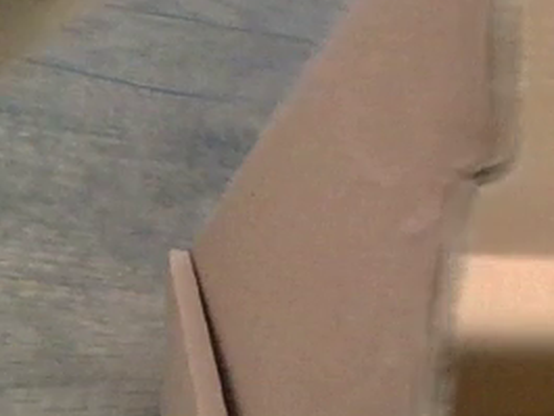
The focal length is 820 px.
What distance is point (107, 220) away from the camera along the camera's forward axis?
27.0 cm

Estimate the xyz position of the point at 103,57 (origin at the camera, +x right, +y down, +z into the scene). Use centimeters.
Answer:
(-5.9, -5.2, 29.7)

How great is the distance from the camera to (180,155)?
28.6 cm

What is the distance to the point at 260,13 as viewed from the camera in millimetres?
320

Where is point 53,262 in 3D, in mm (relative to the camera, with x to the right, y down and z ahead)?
(-67, 17, 261)

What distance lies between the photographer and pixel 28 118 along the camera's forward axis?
281mm

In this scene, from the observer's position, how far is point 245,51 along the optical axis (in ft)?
1.020

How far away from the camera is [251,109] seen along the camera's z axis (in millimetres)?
300

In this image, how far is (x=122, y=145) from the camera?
28.3cm

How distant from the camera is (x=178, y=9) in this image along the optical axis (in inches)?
12.31

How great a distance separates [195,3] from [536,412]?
0.630ft

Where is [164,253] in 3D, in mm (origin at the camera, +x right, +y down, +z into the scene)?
(-35, 15, 269)

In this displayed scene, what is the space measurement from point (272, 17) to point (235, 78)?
33mm

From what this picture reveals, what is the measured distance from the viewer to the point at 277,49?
314mm
